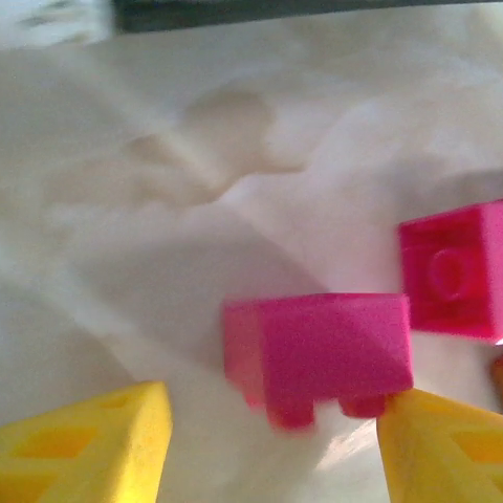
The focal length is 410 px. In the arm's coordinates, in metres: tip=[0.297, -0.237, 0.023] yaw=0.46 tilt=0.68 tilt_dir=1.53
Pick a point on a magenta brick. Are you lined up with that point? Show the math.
Magenta brick: at (318, 351)
Where the gripper would land, going straight down: (272, 405)
Error right in the image ≈ 0.000 m
Error up in the image ≈ 0.014 m
Image right, in the arm's axes = (cos(yaw), sin(yaw)) = (cos(0.46), sin(0.46)) = (0.896, 0.444)
Image up, in the arm's axes = (-sin(yaw), cos(yaw)) = (-0.444, 0.896)
Move = error right * image right + error up * image up = 0.000 * (0.896, 0.444) + 0.014 * (-0.444, 0.896) = (-0.006, 0.013) m
Target = tip + move = (0.297, -0.237) + (-0.006, 0.013) = (0.291, -0.224) m
Distance to move = sqrt((-0.006)^2 + 0.013^2) = 0.014 m
Lined up (within 0.02 m)? 0.014 < 0.02, so yes
